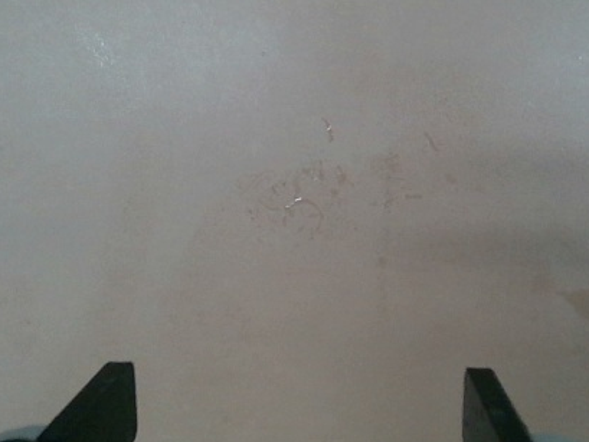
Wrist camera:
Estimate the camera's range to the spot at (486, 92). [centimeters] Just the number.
56.5

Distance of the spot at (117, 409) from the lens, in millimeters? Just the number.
146

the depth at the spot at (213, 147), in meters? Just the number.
0.606

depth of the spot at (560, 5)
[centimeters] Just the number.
53.8

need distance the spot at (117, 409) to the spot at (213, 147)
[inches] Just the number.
18.9

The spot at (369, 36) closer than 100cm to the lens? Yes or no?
yes

